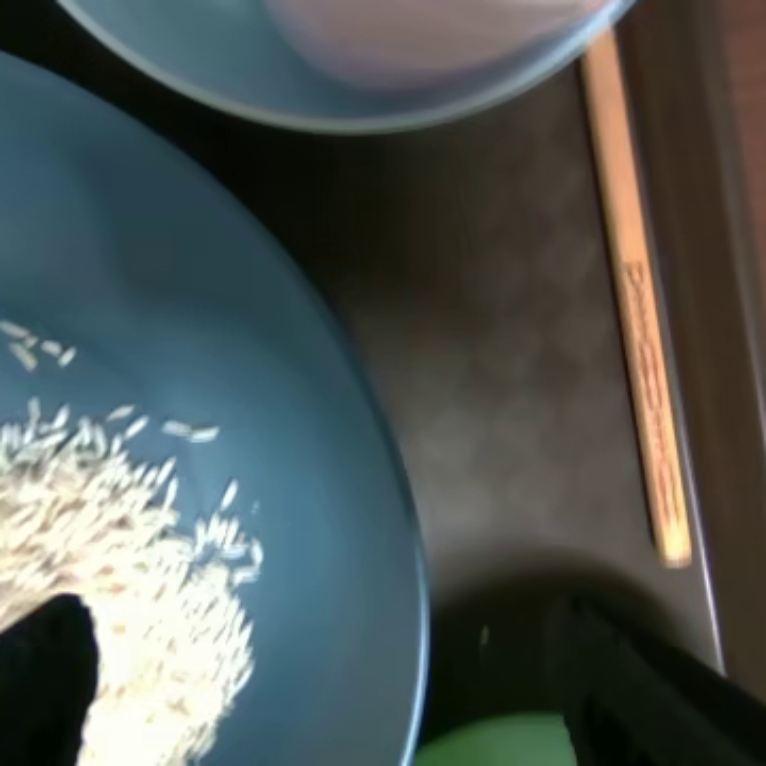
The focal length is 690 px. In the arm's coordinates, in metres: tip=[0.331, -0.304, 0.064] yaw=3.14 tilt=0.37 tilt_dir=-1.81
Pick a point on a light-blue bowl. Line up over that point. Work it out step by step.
Light-blue bowl: at (211, 45)
Going straight down, the gripper lands at: (290, 512)
Gap right in the picture: about -0.015 m
Gap up in the picture: about 0.088 m
Picture right, in the arm's axes = (cos(yaw), sin(yaw)) = (cos(3.14), sin(3.14)) = (-1.000, 0.002)
Picture up, in the arm's axes = (-sin(yaw), cos(yaw)) = (-0.002, -1.000)
Move = gap right * picture right + gap up * picture up = -0.015 * (-1.000, 0.002) + 0.088 * (-0.002, -1.000) = (0.015, -0.088) m
New position = tip + move = (0.331, -0.304) + (0.015, -0.088) = (0.346, -0.392) m
Distance to move = sqrt(0.015^2 + (-0.088)^2) = 0.089 m
Lined up already (within 0.02 m)? 0.089 >= 0.02, so no
